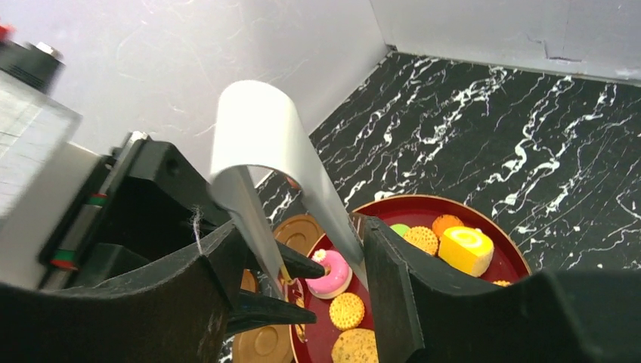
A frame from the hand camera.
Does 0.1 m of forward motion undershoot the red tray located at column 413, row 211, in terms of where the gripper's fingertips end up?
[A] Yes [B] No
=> [A] Yes
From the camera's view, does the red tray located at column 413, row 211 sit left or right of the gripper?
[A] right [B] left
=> [A] right
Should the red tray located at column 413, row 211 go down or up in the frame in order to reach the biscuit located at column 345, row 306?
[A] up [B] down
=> [B] down
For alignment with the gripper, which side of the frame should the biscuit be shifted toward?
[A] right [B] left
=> [B] left
